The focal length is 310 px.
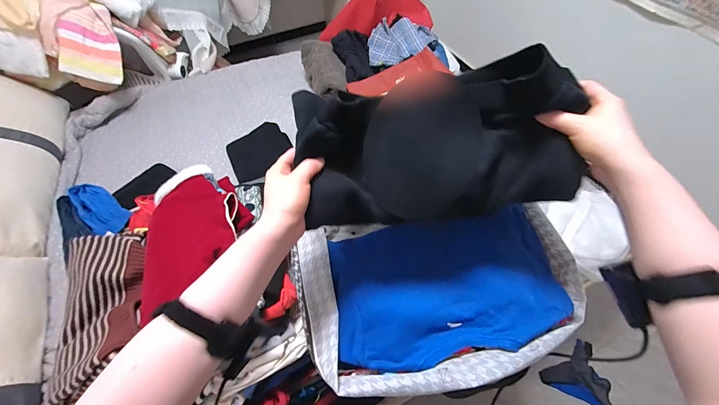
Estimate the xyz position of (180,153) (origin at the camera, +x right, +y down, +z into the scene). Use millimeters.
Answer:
(-822, -227, 1403)

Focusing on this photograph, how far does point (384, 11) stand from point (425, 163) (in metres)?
1.545

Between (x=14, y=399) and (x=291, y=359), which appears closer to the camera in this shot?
(x=291, y=359)

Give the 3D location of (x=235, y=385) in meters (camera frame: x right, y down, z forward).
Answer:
(-0.258, 0.381, 0.636)

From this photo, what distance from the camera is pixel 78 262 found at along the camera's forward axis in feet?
2.354

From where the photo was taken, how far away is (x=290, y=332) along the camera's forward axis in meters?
0.679

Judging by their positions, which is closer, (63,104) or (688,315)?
(688,315)

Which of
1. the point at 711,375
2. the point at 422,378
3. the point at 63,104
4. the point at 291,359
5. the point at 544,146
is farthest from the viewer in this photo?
the point at 63,104

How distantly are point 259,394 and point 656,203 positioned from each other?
75.0cm

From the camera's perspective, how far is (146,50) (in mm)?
1498

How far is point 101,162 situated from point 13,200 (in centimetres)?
38.3

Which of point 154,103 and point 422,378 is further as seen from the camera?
point 154,103

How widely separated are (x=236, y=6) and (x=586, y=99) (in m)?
2.127

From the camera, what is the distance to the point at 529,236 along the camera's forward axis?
0.555m

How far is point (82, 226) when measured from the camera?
103.5 cm

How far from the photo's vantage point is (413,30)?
4.788 ft

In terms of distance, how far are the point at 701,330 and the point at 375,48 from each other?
1.448 meters

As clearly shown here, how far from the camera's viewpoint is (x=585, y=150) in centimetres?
35.1

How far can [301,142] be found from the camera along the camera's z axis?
396 mm

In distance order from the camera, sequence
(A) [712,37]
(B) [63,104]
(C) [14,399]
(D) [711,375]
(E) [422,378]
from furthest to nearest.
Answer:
(B) [63,104] > (A) [712,37] > (C) [14,399] > (E) [422,378] > (D) [711,375]

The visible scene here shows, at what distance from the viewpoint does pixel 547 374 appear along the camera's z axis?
1355 millimetres

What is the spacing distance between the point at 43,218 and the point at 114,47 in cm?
77.2

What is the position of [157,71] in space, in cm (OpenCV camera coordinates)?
(-106.8, -69.3, 161.1)
